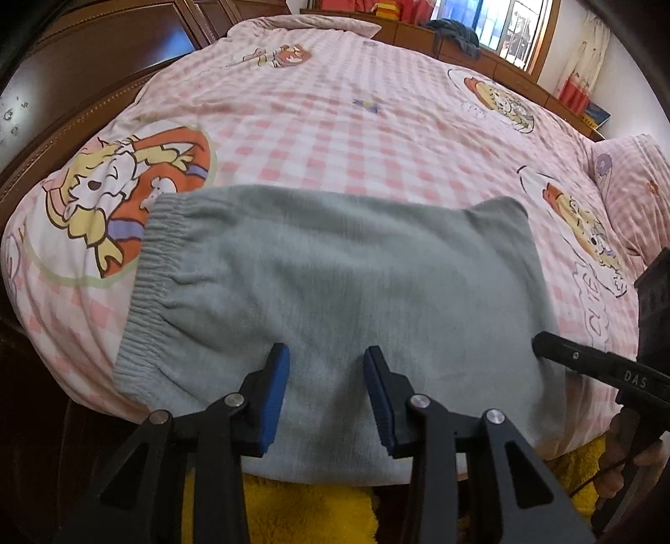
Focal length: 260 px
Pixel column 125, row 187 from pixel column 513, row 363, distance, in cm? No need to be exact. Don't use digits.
thirty-five centimetres
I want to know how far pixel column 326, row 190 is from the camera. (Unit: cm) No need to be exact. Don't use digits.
twenty centimetres
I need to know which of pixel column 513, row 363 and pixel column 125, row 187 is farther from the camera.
pixel column 125, row 187
